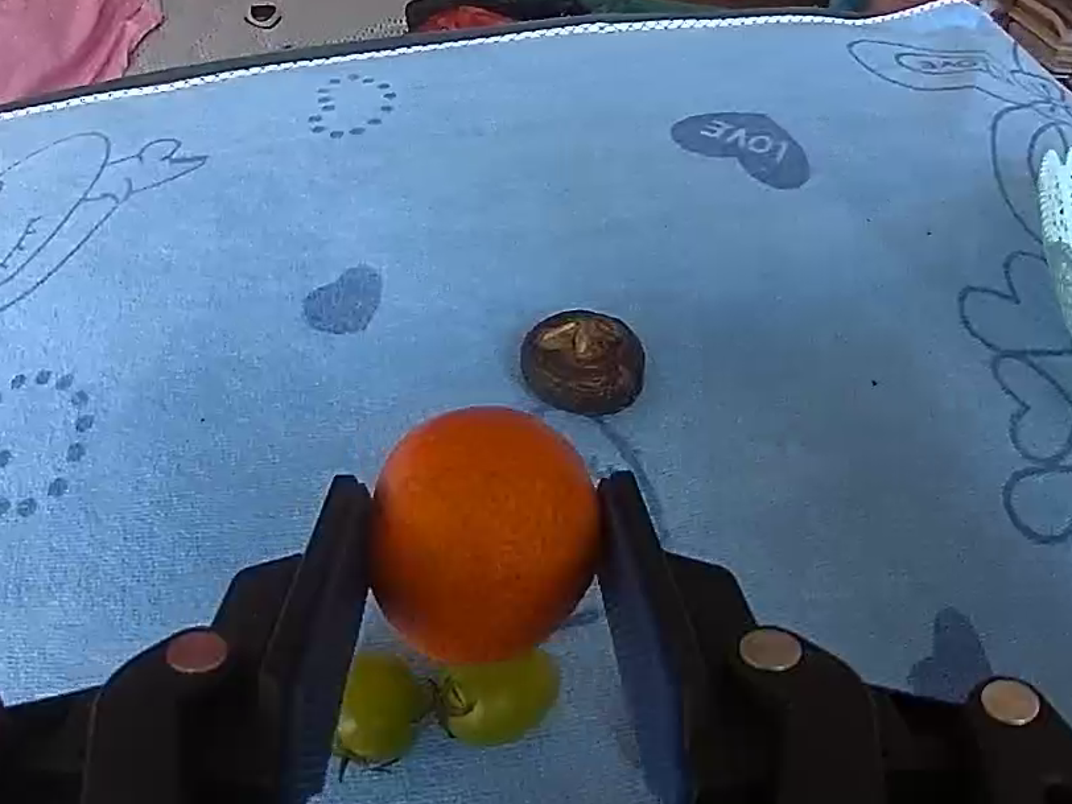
Q: Could the gripper sweep through the whole left half of the photo and hit the part of the blue towel located at [69, 362]?
A: Yes
Q: Considering only the dark brown round fruit located at [582, 362] and the orange located at [487, 516], is the dark brown round fruit located at [582, 362] in the foreground or the background?
A: The background
